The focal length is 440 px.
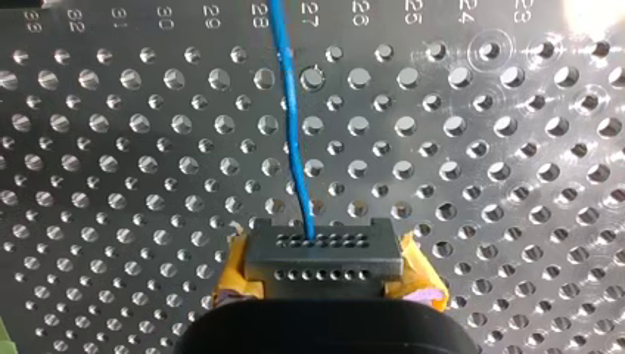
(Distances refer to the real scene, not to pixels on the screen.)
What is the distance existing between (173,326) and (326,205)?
0.120 metres

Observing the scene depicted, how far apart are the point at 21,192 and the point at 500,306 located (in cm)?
24.9

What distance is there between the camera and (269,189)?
210 mm

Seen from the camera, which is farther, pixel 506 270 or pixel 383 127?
pixel 506 270

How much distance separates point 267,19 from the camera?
177mm

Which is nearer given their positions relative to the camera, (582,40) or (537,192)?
(582,40)

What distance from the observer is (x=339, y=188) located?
0.679ft

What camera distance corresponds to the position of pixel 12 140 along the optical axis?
217 millimetres

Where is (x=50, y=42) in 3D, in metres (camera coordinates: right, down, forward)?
(-0.115, -0.064, 0.193)

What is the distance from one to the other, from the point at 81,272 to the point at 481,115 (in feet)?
0.722

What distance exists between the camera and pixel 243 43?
18.3 centimetres

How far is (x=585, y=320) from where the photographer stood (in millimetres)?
217

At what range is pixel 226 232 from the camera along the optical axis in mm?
223

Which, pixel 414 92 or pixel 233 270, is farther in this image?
pixel 414 92

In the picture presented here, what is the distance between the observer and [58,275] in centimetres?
24.9

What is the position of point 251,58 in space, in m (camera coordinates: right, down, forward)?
(-0.026, -0.055, 0.185)
